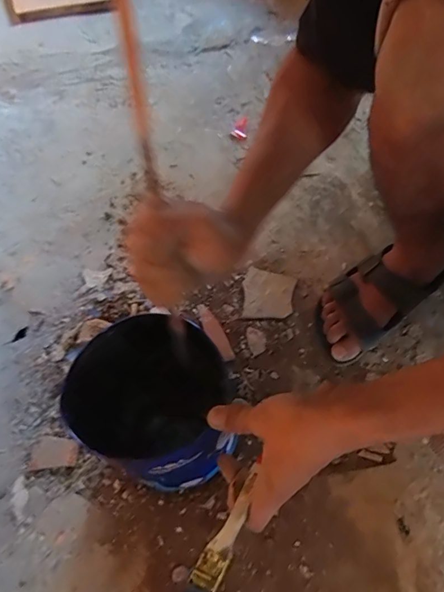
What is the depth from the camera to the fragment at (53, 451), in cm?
48.5
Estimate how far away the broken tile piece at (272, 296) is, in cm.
62.2
